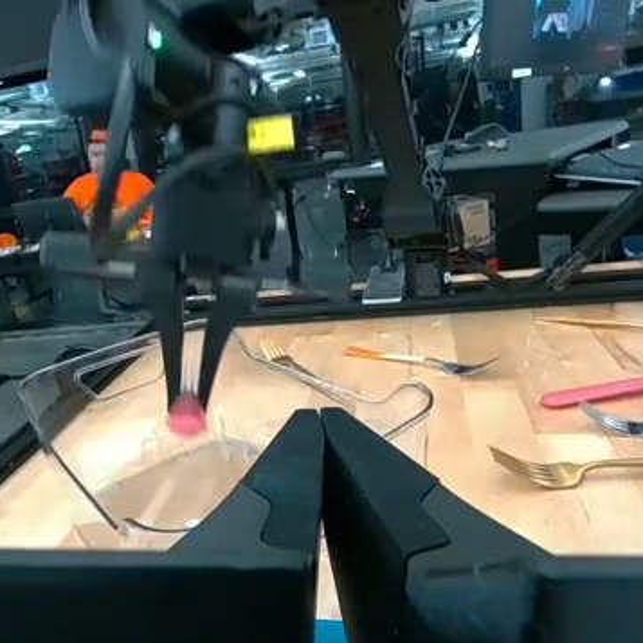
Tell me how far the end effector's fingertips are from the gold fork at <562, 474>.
34.4 cm.
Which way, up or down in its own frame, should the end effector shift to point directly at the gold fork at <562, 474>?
Down.
